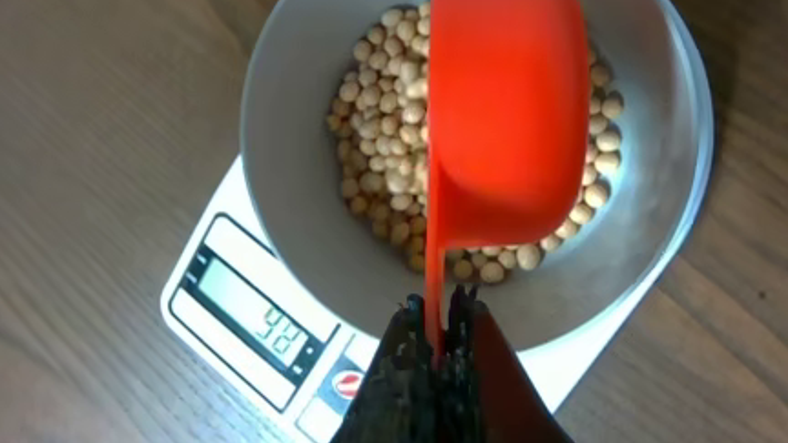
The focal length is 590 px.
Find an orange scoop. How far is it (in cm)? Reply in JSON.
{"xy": [509, 61], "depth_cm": 9.9}
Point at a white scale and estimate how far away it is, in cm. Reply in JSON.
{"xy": [278, 345], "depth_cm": 23.8}
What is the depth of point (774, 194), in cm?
20.9
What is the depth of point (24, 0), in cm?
29.5
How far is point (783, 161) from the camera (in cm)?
20.8
